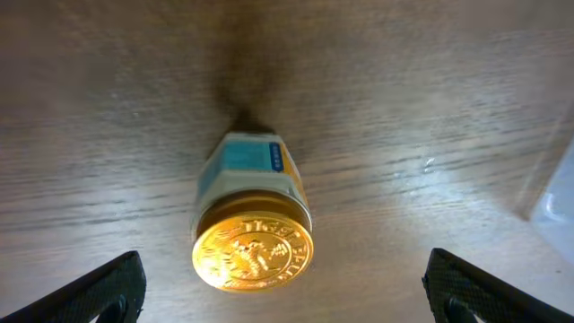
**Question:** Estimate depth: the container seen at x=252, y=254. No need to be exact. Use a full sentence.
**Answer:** Seen from the camera, the container seen at x=252, y=254 lies at a depth of 4in.

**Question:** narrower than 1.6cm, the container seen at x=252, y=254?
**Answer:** no

